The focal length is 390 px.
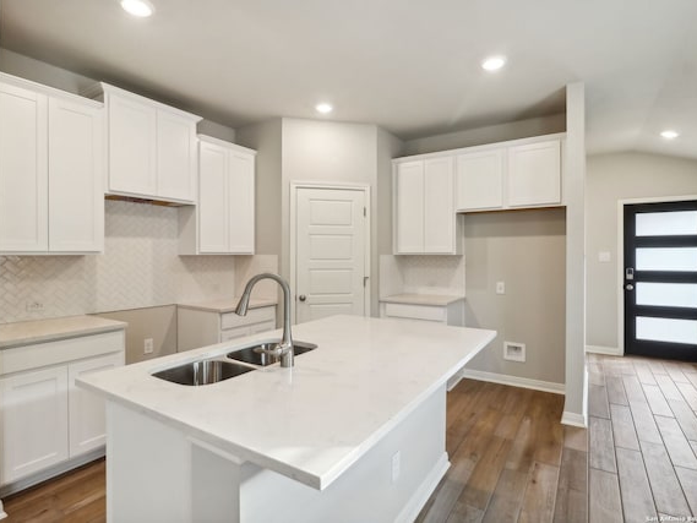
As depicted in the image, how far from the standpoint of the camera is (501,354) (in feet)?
13.3

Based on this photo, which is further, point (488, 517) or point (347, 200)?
point (347, 200)

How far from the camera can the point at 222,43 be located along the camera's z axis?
254 centimetres

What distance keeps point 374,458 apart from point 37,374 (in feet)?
6.47

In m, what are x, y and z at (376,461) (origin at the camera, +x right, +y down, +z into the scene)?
(0.12, 0.87, 1.68)

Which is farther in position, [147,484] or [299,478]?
[147,484]

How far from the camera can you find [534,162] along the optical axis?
11.5 ft

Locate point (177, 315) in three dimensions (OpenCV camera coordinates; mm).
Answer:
(-1577, 496, 3599)

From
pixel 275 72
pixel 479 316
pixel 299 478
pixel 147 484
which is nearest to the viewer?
pixel 299 478

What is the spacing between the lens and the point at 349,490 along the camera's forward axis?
59.2 inches

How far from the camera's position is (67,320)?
273 centimetres

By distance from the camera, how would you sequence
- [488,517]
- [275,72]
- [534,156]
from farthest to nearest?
1. [534,156]
2. [275,72]
3. [488,517]

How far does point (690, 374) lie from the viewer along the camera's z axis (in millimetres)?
4199

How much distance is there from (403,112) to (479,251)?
5.50 ft

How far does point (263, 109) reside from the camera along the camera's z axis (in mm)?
3654

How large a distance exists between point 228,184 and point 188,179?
44cm

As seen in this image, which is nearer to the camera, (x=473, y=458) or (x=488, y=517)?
(x=488, y=517)

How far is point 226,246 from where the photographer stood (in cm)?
369

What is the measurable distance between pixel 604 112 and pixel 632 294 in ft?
8.72

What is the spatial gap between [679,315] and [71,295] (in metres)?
6.42

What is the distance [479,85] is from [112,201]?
310 cm

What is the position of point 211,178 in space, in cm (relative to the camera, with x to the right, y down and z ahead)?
(-125, -76, 355)

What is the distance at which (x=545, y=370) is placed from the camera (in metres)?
3.82
